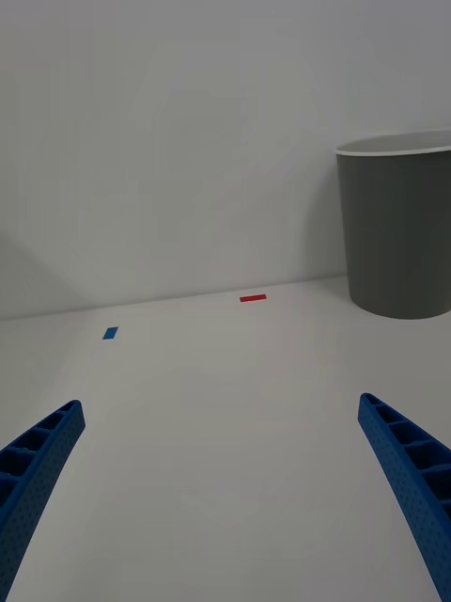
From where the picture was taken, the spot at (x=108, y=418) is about 42.4 cm away.
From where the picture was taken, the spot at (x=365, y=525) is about 28.0 cm away.
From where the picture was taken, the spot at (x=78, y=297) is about 68.5 cm away.
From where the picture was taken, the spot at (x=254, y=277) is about 67.3 cm away.
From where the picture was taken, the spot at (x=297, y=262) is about 66.2 cm away.
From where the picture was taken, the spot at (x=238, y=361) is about 49.0 cm away.
